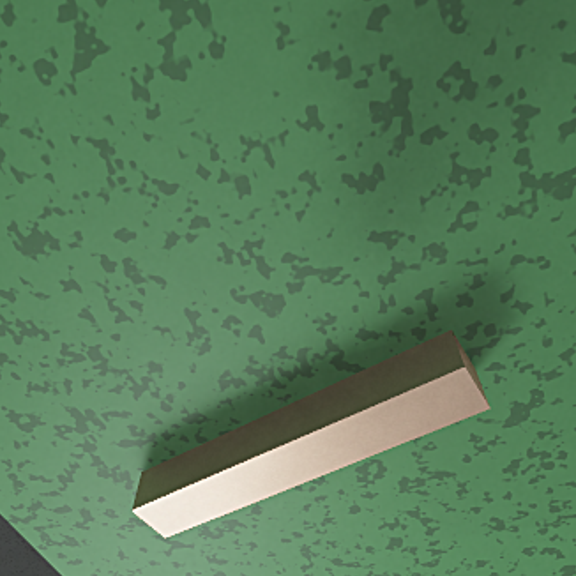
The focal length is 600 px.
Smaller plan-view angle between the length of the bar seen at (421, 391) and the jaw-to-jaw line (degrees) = 35
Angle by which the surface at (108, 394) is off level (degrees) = 0
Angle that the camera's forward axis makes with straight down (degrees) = 32
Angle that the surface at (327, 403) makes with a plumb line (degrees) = 0
